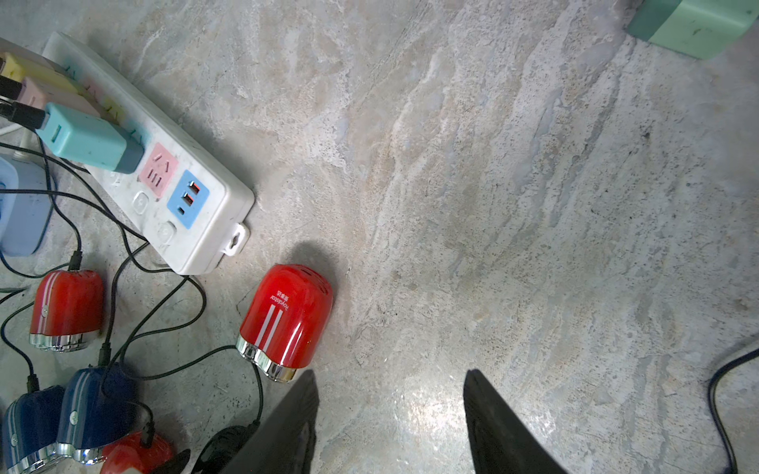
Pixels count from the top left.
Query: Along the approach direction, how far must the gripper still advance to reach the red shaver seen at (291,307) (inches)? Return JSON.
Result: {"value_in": 2.9}
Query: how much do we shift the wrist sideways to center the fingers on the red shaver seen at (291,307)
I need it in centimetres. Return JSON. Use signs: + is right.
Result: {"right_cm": -6.4}
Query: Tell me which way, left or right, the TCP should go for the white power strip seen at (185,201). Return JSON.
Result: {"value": "left"}
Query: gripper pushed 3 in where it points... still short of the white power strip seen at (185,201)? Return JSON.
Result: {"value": true}
